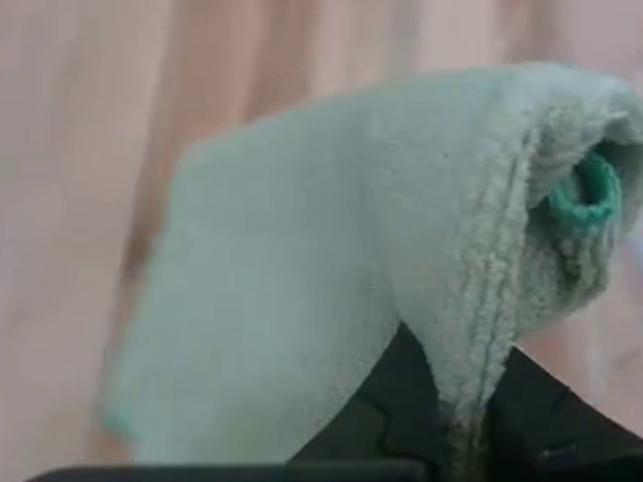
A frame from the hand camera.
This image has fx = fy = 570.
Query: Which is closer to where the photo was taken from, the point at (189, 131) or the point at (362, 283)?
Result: point at (362, 283)
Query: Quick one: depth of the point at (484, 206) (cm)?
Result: 8.7
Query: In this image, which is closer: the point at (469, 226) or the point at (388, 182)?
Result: point at (469, 226)
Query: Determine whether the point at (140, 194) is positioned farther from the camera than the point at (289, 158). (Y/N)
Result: Y
